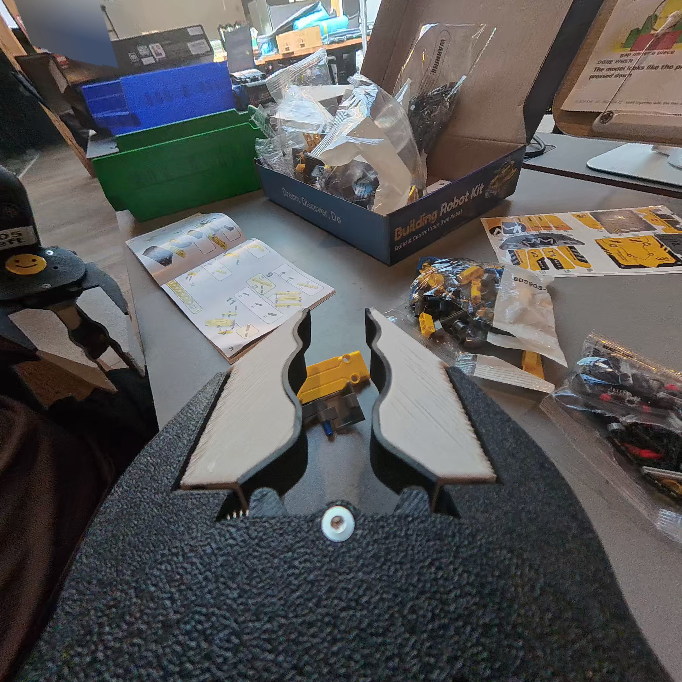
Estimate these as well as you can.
**Give me the depth of pixel x=347, y=14. Give it in inches. Use a full sentence.**
From where the picture was taken, pixel x=347, y=14 is about 136.9 inches away.

**Taking 1.9 inches as the threshold, is pixel x=196, y=486 beyond it from the camera?**
Yes.

**Where along the depth axis is pixel x=236, y=454, counting from the camera in inches? Use a full sentence.**
The depth at pixel x=236, y=454 is 2.7 inches.

**Estimate how far pixel x=610, y=294 lies from pixel x=632, y=419 in the physical scene. Give it in inches. Use a full sentence.**
Pixel x=610, y=294 lies at a distance from pixel x=632, y=419 of about 5.3 inches.

**Need depth of pixel x=610, y=294 from the camera. Give it in inches. Use a full sentence.**
The image puts pixel x=610, y=294 at a depth of 9.6 inches.

**Which one's nearer, pixel x=490, y=336 or pixel x=194, y=114? Use a full sentence.**
Of pixel x=490, y=336 and pixel x=194, y=114, the shallower in depth is pixel x=490, y=336.

